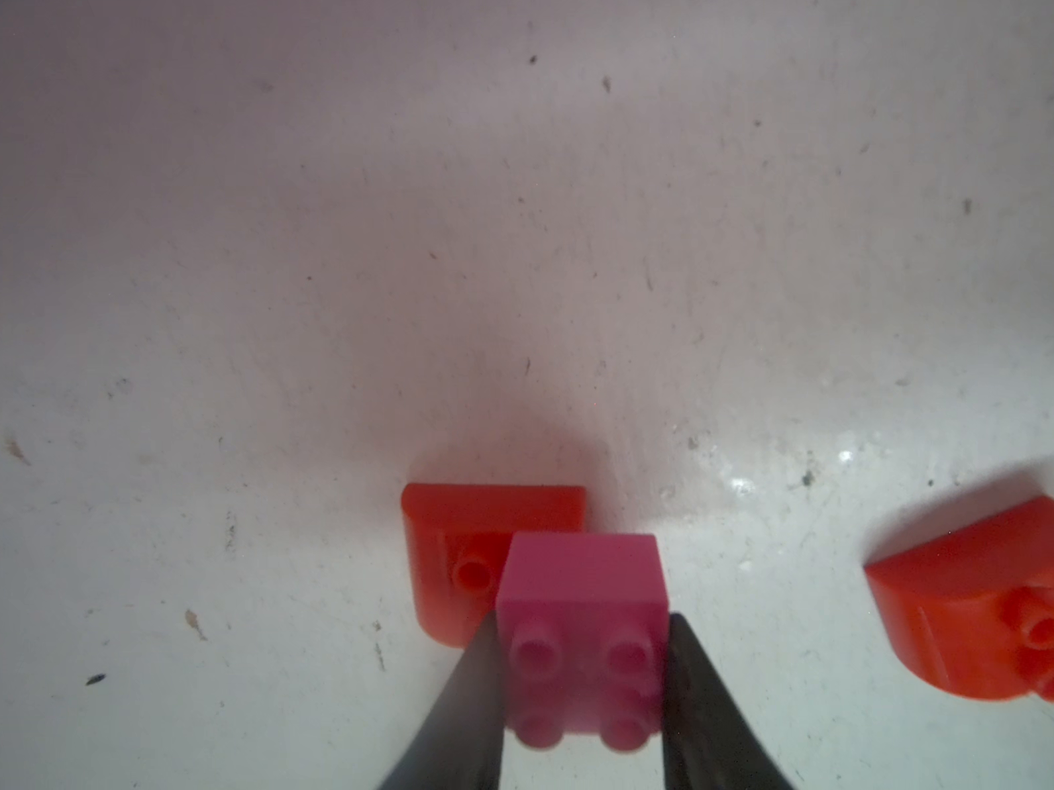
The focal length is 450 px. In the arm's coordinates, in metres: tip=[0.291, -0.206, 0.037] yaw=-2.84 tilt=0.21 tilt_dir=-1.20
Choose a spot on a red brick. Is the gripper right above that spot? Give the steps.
Red brick: pixel (447, 546)
Going straight down, the gripper lands at: (576, 638)
Offset right in the image ≈ -0.031 m
Offset up in the image ≈ 0.013 m
Image right, in the arm's axes = (cos(yaw), sin(yaw)) = (cos(-2.84), sin(-2.84)) = (-0.955, -0.297)
Image up, in the arm's axes = (-sin(yaw), cos(yaw)) = (0.297, -0.955)
Move = offset right × image right + offset up × image up = -0.031 × (-0.955, -0.297) + 0.013 × (0.297, -0.955) = (0.033, -0.003) m
Goal = tip + move = (0.291, -0.206) + (0.033, -0.003) = (0.324, -0.209) m
Distance to move = √(0.033² + (-0.003)²) = 0.033 m
Lined up (within 0.02 m)? 0.033 ≥ 0.02, so no
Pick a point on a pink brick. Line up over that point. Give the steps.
Pink brick: pixel (583, 579)
Going straight down, the gripper lands at: (576, 638)
Offset right in the image ≈ 0.002 m
Offset up in the image ≈ 0.019 m
Image right, in the arm's axes = (cos(yaw), sin(yaw)) = (cos(-2.84), sin(-2.84)) = (-0.955, -0.297)
Image up, in the arm's axes = (-sin(yaw), cos(yaw)) = (0.297, -0.955)
Move = offset right × image right + offset up × image up = 0.002 × (-0.955, -0.297) + 0.019 × (0.297, -0.955) = (0.004, -0.019) m
Goal = tip + move = (0.291, -0.206) + (0.004, -0.019) = (0.295, -0.225) m
Distance to move = √(0.004² + (-0.019)²) = 0.019 m
Lined up before moving (within 0.02 m)? 0.019 < 0.02, so yes
